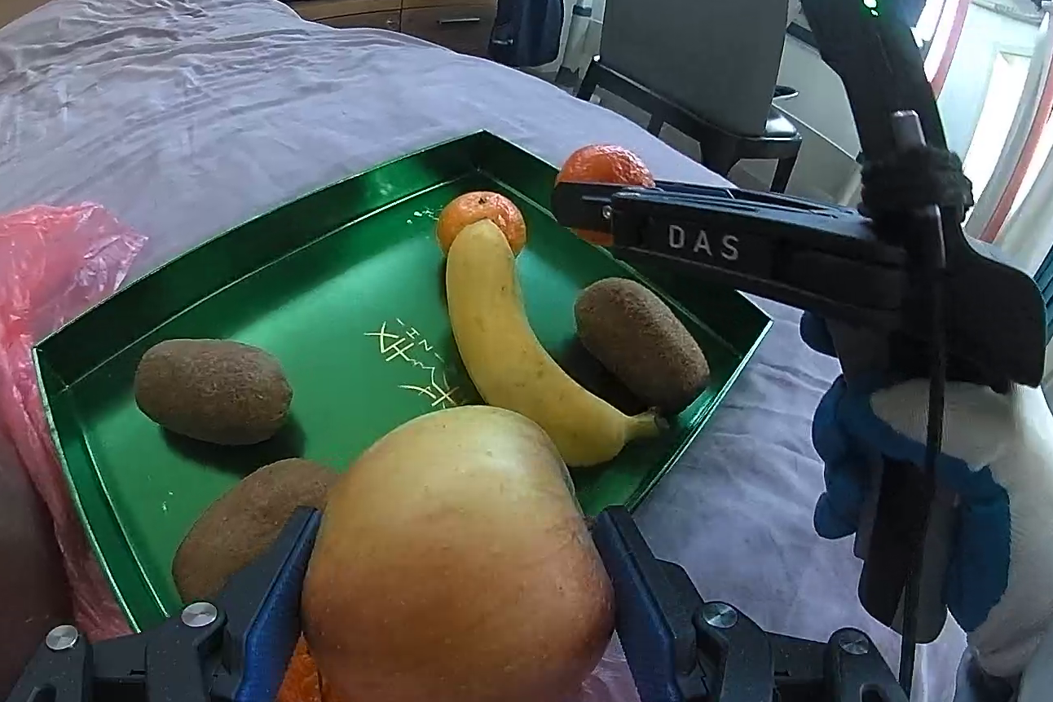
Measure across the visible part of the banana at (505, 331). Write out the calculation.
Real span ~ 11.0 cm
Edges: (447, 261), (611, 458)
Apparent span = sqrt((611 - 447)**2 + (458 - 261)**2) = 256 px
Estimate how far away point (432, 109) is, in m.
0.38
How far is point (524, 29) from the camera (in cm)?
127.2
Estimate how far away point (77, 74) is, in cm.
48.6
